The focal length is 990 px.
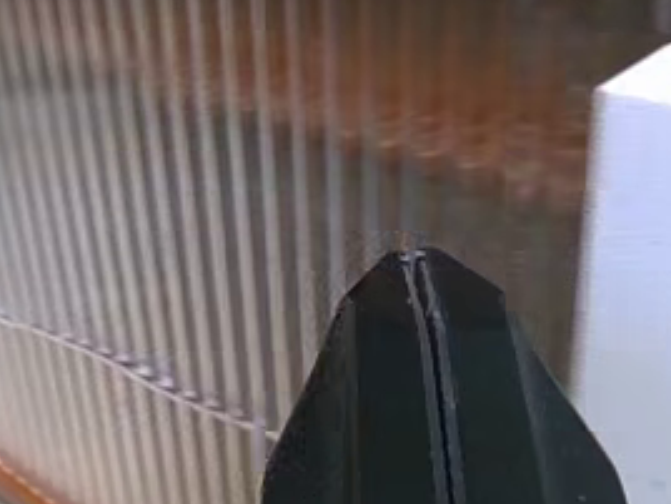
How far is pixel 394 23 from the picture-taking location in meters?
0.16

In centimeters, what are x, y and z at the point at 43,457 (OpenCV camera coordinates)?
(-8.8, 6.2, 29.5)

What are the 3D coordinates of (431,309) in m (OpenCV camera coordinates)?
(0.009, 0.005, 0.090)

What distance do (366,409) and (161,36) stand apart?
134mm

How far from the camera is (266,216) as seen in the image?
0.645 feet

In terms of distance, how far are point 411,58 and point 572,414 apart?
0.09 metres

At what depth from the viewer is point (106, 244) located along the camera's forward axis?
23.5 centimetres

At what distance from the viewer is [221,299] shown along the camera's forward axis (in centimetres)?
21.6

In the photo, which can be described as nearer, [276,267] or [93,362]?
[276,267]

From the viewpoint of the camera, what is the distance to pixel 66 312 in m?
0.26

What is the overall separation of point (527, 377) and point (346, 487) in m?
0.02

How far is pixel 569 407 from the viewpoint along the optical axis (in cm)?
8.2

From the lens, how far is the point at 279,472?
7.7 centimetres

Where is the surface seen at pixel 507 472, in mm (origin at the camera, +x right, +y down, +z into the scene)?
(13, 16, 74)

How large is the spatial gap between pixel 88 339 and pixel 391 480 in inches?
7.70

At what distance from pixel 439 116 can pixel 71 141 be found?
0.10 meters

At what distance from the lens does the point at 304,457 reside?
0.08m

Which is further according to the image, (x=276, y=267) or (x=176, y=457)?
(x=176, y=457)

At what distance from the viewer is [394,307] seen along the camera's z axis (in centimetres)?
9.2
